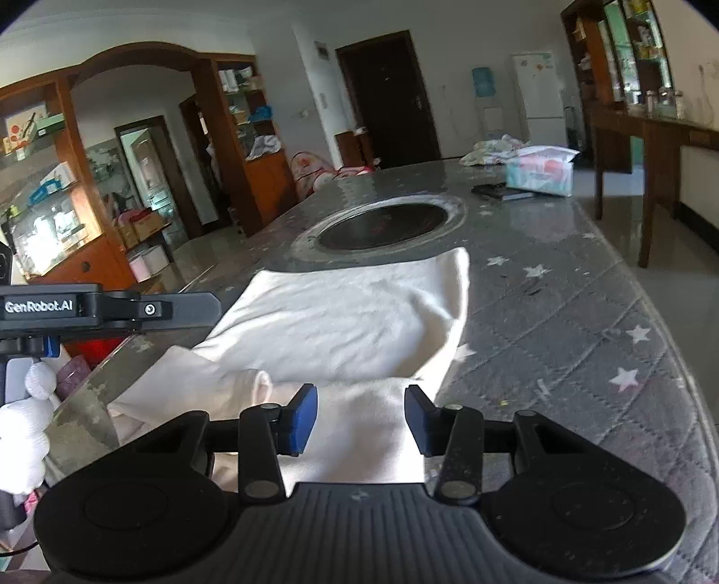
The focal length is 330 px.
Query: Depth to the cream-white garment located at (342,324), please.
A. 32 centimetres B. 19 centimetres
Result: A
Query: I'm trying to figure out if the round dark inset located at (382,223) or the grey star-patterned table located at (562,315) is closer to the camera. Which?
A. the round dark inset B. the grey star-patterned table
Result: B
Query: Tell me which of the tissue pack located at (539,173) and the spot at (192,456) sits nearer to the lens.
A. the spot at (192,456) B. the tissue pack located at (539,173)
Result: A
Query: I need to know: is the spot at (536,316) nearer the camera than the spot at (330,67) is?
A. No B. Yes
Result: B
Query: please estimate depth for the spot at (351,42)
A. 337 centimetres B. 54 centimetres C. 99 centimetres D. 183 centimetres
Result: A
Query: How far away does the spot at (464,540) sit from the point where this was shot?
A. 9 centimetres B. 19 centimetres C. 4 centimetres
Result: C
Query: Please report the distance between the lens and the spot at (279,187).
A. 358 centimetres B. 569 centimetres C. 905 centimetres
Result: A
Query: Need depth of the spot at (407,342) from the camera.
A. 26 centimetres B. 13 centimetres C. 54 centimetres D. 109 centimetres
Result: A
